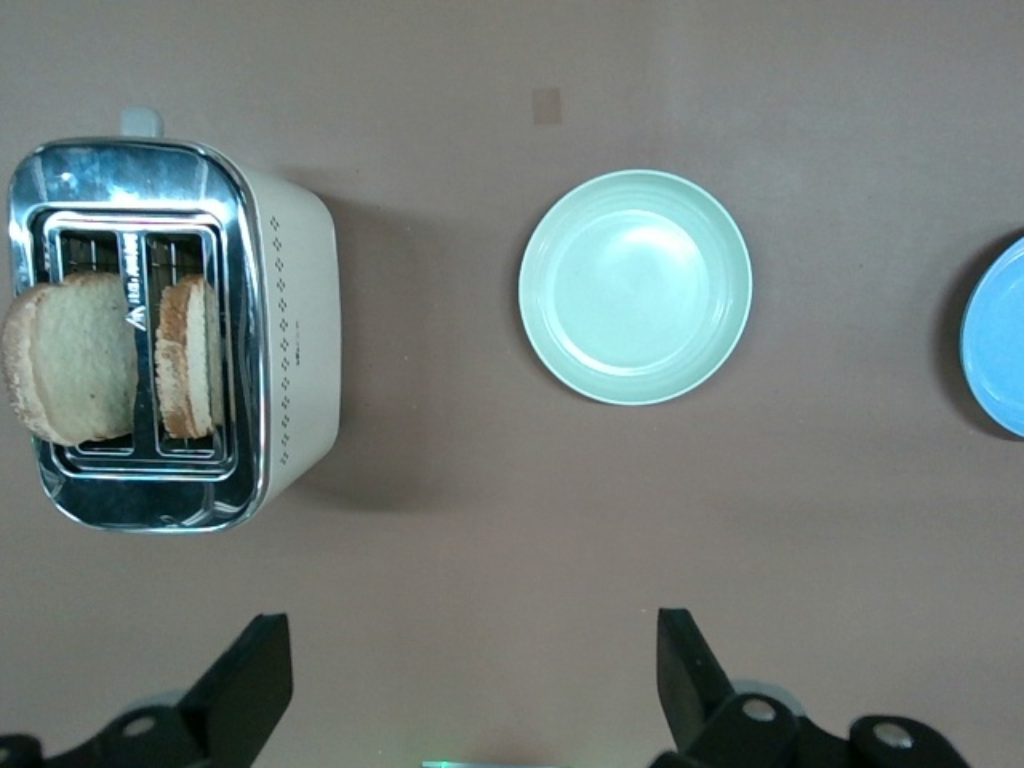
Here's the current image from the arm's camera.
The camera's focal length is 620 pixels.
Of the mint plate at pixel 636,287 and the beige toaster at pixel 288,344, the shallower in depth is the beige toaster.
The estimated width of the mint plate at pixel 636,287 is 0.201 m.
